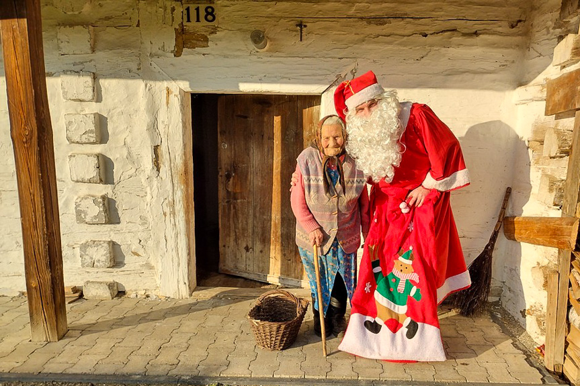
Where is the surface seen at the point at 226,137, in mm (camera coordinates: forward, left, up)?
(4699, 766, 677)

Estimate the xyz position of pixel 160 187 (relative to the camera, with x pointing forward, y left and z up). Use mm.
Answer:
(4105, 1375, 57)

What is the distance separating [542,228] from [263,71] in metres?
2.85

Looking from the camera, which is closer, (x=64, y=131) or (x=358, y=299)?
(x=358, y=299)

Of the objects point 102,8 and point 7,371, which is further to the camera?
point 102,8

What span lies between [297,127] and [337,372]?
8.36 ft

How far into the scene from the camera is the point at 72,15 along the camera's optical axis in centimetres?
386

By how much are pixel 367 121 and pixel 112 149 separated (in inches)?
106

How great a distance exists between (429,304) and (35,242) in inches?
129

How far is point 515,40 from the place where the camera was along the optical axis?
12.3ft

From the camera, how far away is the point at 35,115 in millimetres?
3082

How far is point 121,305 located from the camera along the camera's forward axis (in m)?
4.14

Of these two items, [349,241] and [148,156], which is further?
[148,156]

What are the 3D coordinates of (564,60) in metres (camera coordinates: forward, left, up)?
(3.12, -2.21, 1.07)

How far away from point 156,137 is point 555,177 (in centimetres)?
372

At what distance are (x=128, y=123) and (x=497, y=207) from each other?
3924 mm

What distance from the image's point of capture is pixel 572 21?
10.3 feet

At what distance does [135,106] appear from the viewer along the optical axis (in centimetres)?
400

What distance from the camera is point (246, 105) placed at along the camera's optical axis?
457 cm

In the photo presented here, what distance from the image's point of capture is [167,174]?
408 cm

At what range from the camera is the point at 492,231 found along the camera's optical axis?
159 inches
